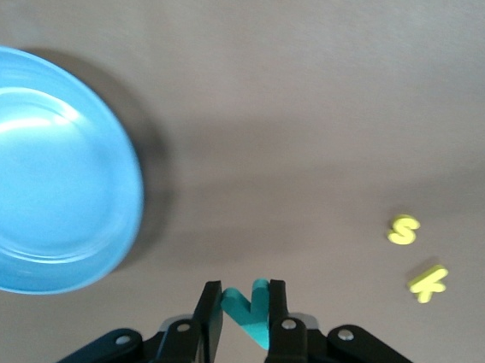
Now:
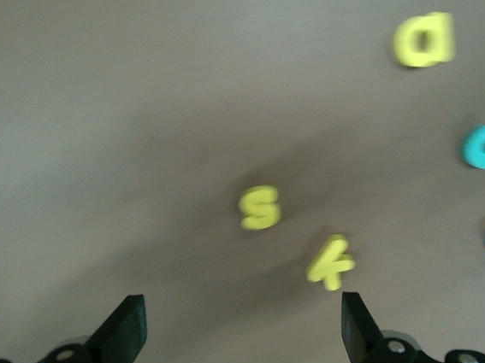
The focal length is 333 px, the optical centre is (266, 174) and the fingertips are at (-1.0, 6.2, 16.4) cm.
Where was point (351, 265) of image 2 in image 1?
[444, 288]
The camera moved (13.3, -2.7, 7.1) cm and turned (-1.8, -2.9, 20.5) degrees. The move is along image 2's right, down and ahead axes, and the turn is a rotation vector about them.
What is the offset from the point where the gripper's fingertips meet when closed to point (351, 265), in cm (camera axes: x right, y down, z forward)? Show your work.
In image 1: (444, 288)
Lens distortion: small
Corrected for the turn = (444, 288) rotated by (1.8, 2.9, -20.5) degrees = (493, 206)
Parallax in x = 493 - 351 = 142 px
Pixels from centre = 493 - 266 = 227 px
Depth = (focal length * move right - pixels from centre * move ahead) / parallax = (333 * 13.3 - 227 * 7.1) / 142 = (4428.9 - 1611.7) / 142 = 2817.2 / 142 = 19.8 cm
Right of the camera = (x - centre x) * depth / focal length = (351 - 266) * 19.8 / 333 = 5.1 cm
Down from the camera = (y - centre y) * depth / focal length = (265 - 174) * 19.8 / 333 = 5.4 cm
Offset = (right, down, depth) - fingertips = (5.1, 5.4, 19.8) - (-1.0, 6.2, 16.4) = (6.1, -0.8, 3.4) cm
Between the fingers? no
